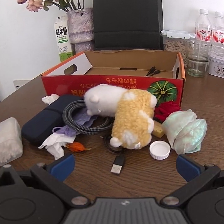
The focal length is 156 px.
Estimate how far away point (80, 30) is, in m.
0.53
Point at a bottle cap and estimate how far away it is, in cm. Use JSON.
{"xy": [159, 150], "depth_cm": 21.8}
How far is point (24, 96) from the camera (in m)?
0.42
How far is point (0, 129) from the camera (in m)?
0.22
